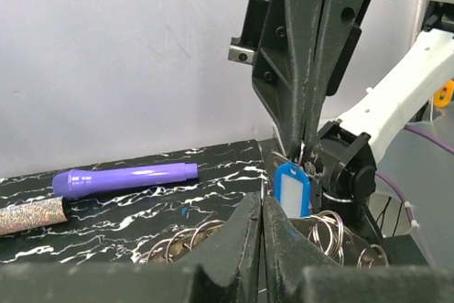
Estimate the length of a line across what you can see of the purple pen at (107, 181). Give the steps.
Actual size: about 23.1 cm
Endpoints: (52, 185), (196, 176)
Size in the image = sqrt((196 - 52)^2 + (185 - 176)^2) = 144 px
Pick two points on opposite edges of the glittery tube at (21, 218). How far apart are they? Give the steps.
Actual size: about 3.7 cm
Endpoints: (19, 205), (23, 230)
Size in the image = sqrt((23 - 19)^2 + (230 - 205)^2) = 25 px
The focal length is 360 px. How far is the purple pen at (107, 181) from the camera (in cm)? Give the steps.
Distance = focal length * actual size / size in the image = 360 * 23.1 / 144 = 57.8 cm
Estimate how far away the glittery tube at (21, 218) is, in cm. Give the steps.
Distance = focal length * actual size / size in the image = 360 * 3.7 / 25 = 53.3 cm
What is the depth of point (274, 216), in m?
0.113
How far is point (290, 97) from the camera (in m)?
0.190
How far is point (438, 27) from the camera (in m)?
0.471
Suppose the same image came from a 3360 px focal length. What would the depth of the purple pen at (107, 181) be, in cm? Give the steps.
Distance = focal length * actual size / size in the image = 3360 * 23.1 / 144 = 539.0 cm
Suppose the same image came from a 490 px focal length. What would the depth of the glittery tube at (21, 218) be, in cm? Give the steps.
Distance = focal length * actual size / size in the image = 490 * 3.7 / 25 = 72.5 cm
